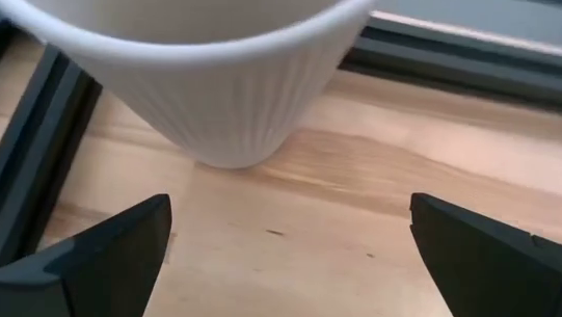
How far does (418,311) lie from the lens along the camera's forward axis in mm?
141

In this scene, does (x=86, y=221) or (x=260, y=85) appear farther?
(x=86, y=221)

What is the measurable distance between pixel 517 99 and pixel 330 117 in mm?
94

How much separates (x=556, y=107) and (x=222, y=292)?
0.596 ft

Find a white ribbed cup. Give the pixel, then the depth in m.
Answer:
(209, 56), 0.054 m

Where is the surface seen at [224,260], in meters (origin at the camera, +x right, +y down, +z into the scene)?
(-0.024, 0.043, 0.141)

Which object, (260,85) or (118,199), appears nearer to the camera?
(260,85)

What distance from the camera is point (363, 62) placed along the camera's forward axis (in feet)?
0.545

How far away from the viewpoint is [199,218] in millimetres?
145

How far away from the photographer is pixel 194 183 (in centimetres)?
14.9

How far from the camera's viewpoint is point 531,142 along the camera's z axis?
6.64 inches

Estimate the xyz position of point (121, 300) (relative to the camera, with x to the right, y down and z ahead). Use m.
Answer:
(-0.037, 0.033, 0.075)

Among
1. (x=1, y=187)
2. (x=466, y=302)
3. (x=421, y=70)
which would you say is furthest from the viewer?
(x=421, y=70)

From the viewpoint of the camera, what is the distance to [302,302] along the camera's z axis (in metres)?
0.138

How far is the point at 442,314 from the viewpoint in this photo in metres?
0.142

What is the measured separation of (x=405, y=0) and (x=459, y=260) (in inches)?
5.93

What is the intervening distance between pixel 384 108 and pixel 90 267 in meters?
0.144

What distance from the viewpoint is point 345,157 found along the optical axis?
15.8 cm
